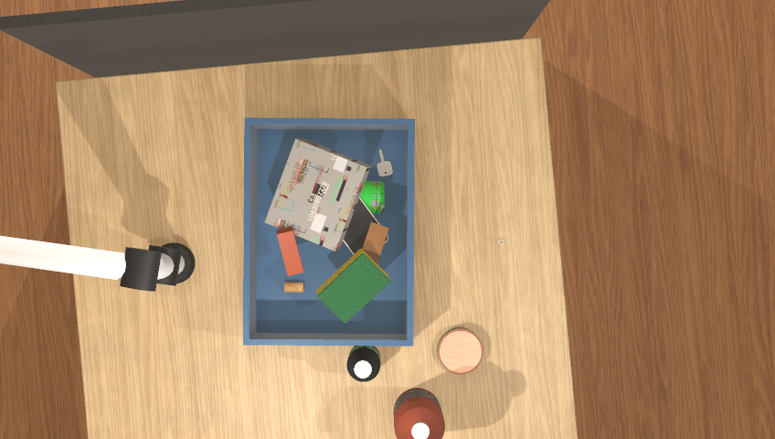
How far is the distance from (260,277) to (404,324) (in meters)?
0.282

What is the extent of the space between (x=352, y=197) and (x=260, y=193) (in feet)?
0.754

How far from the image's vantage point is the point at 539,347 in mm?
3185

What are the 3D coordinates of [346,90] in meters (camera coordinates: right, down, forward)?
(-0.076, -0.240, 3.186)

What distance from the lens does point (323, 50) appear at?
11.759 ft

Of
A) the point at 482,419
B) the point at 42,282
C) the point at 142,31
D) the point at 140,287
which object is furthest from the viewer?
the point at 42,282

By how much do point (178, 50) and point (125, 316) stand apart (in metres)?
0.538

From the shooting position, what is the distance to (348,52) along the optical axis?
3.668m

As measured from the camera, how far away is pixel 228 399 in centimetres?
318.5

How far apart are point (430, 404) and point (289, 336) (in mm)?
314

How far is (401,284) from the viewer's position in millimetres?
3182

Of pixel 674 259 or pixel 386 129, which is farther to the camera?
pixel 674 259

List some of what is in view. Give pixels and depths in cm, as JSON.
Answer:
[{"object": "sponge", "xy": [353, 285], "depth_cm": 302.5}, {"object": "key", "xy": [384, 166], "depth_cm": 318.0}]

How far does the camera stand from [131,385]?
3.185 m

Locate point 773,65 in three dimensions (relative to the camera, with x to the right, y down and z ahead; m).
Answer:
(0.887, -0.354, 3.935)

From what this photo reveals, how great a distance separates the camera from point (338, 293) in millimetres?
3026

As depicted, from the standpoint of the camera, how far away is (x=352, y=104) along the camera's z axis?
3186 millimetres

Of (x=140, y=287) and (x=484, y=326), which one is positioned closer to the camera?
(x=140, y=287)
